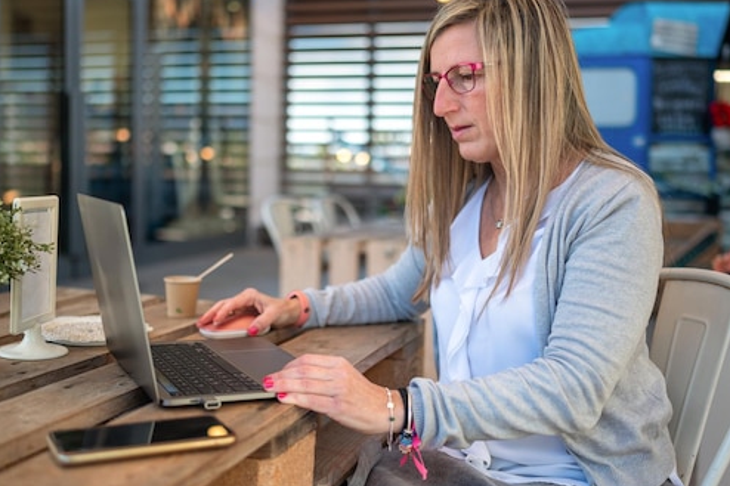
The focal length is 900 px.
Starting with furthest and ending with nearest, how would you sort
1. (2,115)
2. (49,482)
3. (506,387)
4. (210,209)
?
(210,209) > (2,115) > (506,387) > (49,482)

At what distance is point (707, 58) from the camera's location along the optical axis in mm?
6847

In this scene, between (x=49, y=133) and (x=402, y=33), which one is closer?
(x=49, y=133)

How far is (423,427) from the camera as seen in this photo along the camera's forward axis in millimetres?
1310

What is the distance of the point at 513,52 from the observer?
1537mm

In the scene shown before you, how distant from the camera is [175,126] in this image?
8.70 m

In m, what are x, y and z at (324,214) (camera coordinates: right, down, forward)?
(-0.32, -0.22, 7.06)

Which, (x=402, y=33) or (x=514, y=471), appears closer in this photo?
(x=514, y=471)

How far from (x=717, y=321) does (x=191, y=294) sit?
1.09 m

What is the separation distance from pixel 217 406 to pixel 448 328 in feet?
1.92

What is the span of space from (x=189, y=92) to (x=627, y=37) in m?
4.28

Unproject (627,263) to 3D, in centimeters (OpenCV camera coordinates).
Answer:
(41, 3, 140)

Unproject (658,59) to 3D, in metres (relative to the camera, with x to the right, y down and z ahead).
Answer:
(2.23, -1.39, 6.77)

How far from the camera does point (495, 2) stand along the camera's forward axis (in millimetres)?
1565

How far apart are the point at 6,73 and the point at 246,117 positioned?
12.6 feet

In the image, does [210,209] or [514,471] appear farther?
[210,209]

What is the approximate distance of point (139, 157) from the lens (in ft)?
26.4

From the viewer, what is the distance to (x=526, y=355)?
5.11 feet

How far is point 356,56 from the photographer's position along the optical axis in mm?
10252

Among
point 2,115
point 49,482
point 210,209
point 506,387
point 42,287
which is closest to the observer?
point 49,482

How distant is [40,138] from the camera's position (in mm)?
6673

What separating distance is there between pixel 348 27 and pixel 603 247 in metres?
9.24

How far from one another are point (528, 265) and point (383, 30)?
8936 millimetres
